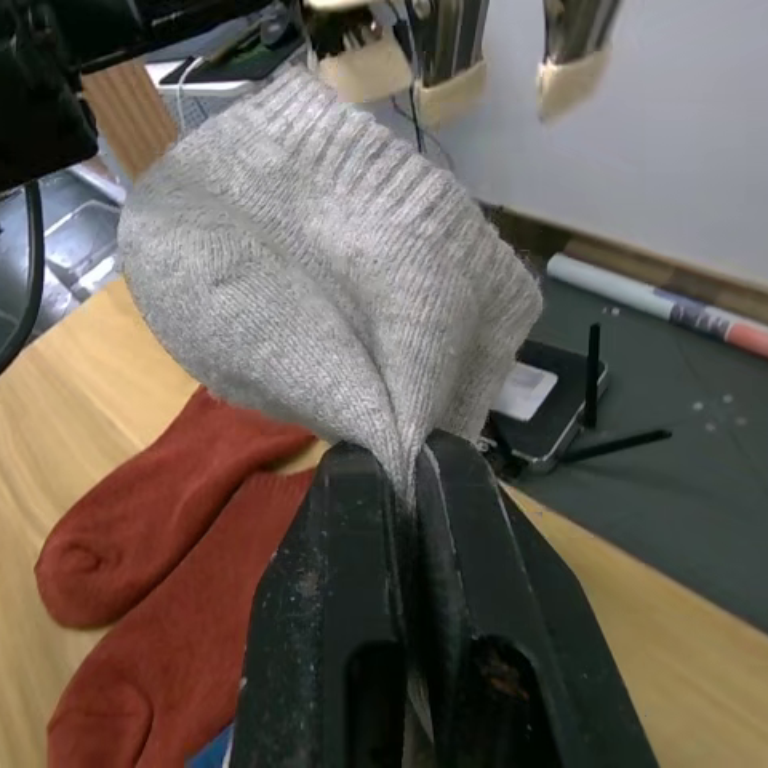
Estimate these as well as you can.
(1) When adding a border on one side to centre the rust-red sock at pixel (116,544), which side is left without a border, left or right? Answer in JSON.
Solution: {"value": "right"}
(2) From which side of the photo should a sideways-moving cover start so that the rust-red sock at pixel (116,544) stays visible longer than the light grey sock at pixel (317,271), left or right? Answer in JSON.
Solution: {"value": "right"}
